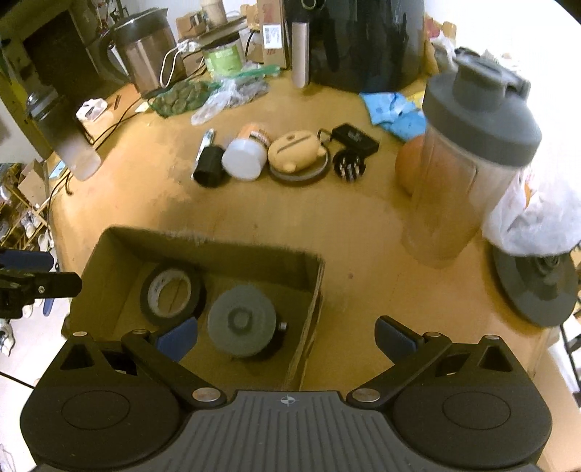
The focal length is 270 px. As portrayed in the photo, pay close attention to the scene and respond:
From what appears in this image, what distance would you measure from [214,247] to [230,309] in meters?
0.055

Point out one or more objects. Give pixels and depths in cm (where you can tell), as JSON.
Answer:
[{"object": "black cylinder", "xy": [209, 167], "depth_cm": 33.4}, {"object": "shaker bottle", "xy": [472, 163], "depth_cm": 14.0}, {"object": "black tape roll", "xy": [171, 292], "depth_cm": 28.1}, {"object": "cardboard box", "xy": [308, 287]}, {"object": "white lid", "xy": [247, 154], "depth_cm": 32.0}, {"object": "yellow toy", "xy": [296, 150], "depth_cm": 32.4}]

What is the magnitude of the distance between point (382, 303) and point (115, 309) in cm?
29.5

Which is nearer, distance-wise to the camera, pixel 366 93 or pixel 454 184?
pixel 454 184

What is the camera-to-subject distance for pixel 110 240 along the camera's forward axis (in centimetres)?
25.7

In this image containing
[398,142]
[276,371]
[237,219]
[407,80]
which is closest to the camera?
[276,371]

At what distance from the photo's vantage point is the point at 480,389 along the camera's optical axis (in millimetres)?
48

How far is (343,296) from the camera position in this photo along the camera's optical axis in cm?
26.1

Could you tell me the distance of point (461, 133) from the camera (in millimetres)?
127

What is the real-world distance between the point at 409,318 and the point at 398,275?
4.6cm

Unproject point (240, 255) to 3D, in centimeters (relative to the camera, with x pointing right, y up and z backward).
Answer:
(-4.1, -0.3, -23.2)

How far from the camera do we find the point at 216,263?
256mm

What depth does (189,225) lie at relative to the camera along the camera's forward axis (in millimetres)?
335

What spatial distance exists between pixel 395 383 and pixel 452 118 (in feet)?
0.490

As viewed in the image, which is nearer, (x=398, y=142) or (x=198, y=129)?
(x=398, y=142)

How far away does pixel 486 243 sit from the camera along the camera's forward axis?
0.862ft

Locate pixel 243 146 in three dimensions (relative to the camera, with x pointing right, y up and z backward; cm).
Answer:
(-5.6, 13.1, -31.9)

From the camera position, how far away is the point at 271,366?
9.09 inches
